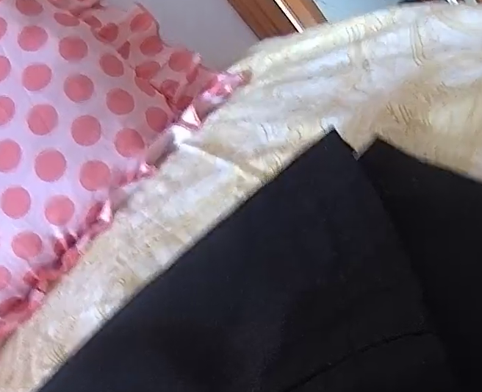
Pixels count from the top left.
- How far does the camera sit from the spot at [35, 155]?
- 37 cm
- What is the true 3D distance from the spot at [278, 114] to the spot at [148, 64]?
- 23 cm
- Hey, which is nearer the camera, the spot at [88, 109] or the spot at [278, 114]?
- The spot at [278, 114]
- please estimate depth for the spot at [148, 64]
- 47 cm
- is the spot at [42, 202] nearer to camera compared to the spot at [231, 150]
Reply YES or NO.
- NO
